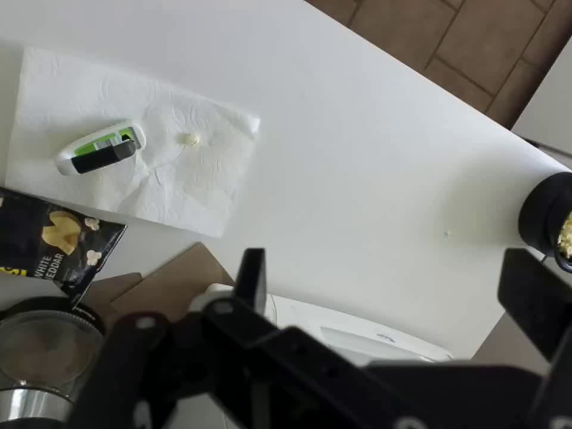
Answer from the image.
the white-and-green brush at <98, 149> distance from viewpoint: 51 cm.
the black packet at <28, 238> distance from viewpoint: 54 cm.
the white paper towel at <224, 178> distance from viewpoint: 61 cm.
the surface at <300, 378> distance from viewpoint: 8 cm.
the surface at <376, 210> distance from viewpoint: 70 cm.
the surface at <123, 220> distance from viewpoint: 61 cm.
